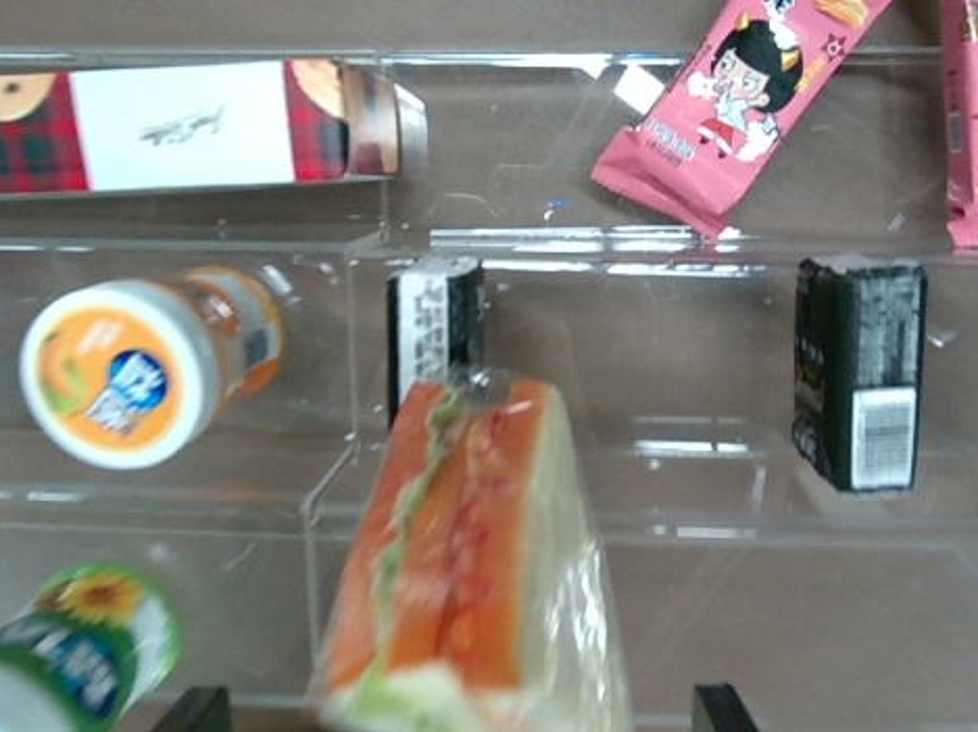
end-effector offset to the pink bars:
9.4 cm right / 16.0 cm up / 17.1 cm forward
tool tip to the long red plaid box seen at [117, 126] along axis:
13.7 cm
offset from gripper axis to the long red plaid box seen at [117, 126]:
12.9 cm left / 13.7 cm up
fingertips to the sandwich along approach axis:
2.1 cm
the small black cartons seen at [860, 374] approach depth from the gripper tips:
10.6 cm
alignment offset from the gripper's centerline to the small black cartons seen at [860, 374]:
11.6 cm right / 5.4 cm up
